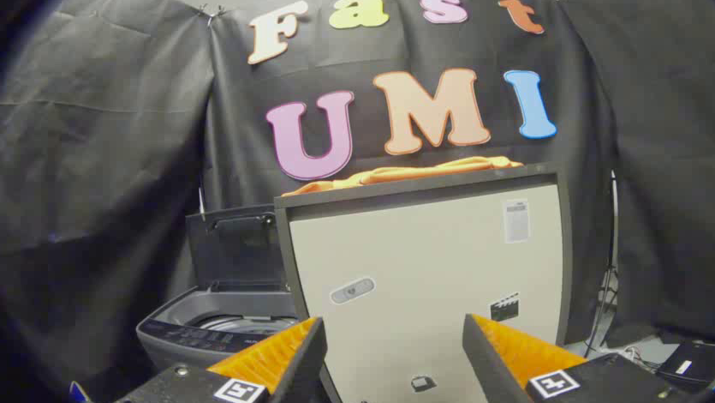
the cabinet at column 426, row 298 further from lens than the point at column 303, row 174
Yes or no? No
Under 60 centimetres from the camera, the clothes at column 408, row 174? Yes or no? Yes
Nearer to camera: the point at column 244, row 283, or the point at column 412, row 17? The point at column 244, row 283
Does the camera see the point at column 492, row 290 at a greater distance than the point at column 578, row 72? Yes or no? No
Where along the depth axis is the point at column 192, row 248, counting from the camera, in centimeters? A rough figure will do. Roughly 64 centimetres
Report the point-to-point distance between the clothes at column 408, row 174 and the cabinet at column 426, row 298. Answer in centimeters. A rough figure will do. Roughly 18 centimetres
Would the point at column 635, row 194 be more than 30 centimetres from the camera in this shot? Yes or no? Yes
